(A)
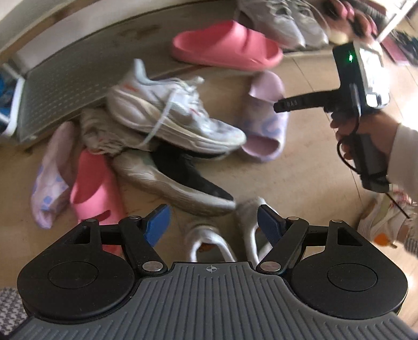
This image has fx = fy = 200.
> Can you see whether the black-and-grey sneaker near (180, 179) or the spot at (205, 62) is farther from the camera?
spot at (205, 62)
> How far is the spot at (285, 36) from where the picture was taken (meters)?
0.380
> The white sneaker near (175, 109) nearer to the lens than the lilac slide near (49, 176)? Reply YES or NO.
YES.
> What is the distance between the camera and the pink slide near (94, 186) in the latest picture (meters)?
0.349
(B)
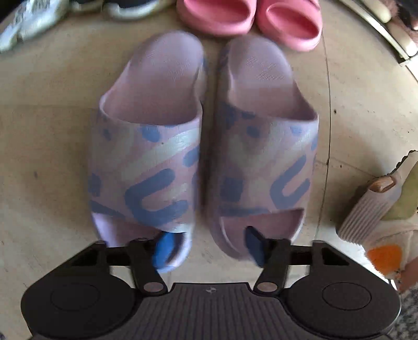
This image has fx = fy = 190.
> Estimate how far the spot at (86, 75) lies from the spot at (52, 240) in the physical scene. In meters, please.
0.188
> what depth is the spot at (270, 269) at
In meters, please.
0.065
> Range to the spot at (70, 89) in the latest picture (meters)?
0.149
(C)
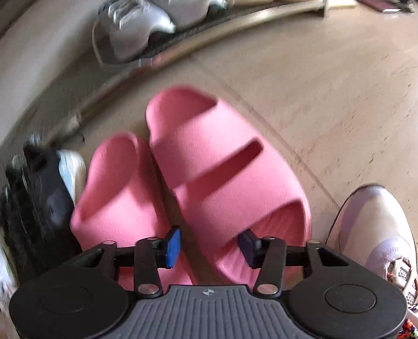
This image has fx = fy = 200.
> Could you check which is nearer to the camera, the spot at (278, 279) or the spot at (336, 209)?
spot at (278, 279)
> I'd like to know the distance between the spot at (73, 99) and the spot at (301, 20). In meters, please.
0.490
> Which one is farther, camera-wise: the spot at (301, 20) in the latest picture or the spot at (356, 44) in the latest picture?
spot at (301, 20) in the latest picture
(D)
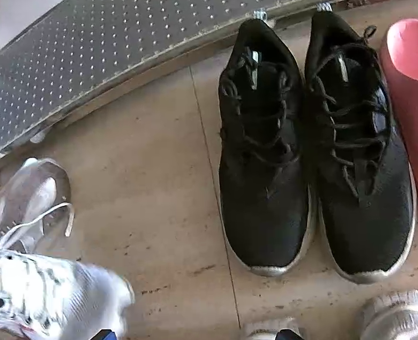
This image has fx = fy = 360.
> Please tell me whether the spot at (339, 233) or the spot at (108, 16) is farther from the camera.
spot at (108, 16)
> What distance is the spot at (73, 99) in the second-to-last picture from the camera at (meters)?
0.298
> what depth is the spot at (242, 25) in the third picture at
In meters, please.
0.323
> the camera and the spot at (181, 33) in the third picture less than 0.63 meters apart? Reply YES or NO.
YES.
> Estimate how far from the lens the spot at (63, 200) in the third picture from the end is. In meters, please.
0.157
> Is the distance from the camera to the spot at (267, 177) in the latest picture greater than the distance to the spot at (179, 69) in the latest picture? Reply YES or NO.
NO.
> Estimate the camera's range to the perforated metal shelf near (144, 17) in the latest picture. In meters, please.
0.476
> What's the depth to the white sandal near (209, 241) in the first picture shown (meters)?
0.297
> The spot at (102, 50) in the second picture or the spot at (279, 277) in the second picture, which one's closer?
spot at (279, 277) in the second picture
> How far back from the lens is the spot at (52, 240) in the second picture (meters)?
0.157
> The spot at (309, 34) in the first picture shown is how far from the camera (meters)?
0.393
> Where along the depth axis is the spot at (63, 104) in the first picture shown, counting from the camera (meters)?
0.385
